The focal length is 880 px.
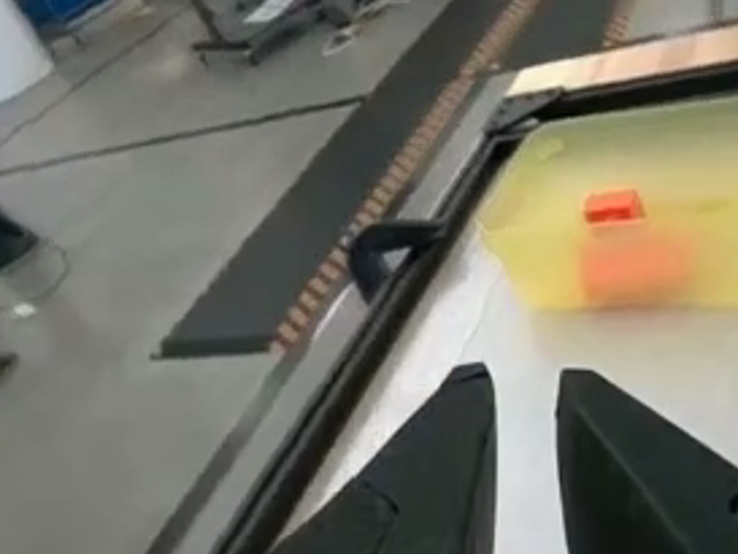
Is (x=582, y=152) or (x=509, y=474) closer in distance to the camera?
(x=509, y=474)

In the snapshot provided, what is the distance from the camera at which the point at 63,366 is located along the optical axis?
110.70 inches

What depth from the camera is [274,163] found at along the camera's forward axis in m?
3.363

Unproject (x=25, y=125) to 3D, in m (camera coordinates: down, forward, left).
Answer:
(-0.913, 5.411, 2.042)

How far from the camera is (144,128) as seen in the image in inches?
174.54

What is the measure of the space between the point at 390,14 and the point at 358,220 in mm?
1987

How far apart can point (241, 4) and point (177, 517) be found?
3.621m

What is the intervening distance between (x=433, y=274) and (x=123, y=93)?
4.884 meters

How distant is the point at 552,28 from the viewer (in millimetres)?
3207

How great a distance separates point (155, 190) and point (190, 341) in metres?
1.361

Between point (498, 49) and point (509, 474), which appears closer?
point (509, 474)

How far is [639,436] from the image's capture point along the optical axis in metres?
0.083

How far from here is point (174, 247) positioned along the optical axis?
10.402ft

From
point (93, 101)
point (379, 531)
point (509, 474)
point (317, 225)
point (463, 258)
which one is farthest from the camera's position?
point (93, 101)

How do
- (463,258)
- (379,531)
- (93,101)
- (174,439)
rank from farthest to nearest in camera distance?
(93,101) > (174,439) > (463,258) > (379,531)

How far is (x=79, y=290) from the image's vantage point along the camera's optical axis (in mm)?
3234

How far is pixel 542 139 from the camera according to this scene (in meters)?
0.593

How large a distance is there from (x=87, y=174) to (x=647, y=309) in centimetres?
408.2

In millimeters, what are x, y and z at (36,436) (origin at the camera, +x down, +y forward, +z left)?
(440, 2527, 914)

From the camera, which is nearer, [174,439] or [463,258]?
[463,258]

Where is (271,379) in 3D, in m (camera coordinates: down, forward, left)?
(0.254, 2.219, 0.236)

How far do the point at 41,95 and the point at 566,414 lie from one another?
612.1cm

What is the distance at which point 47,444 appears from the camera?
8.123 feet
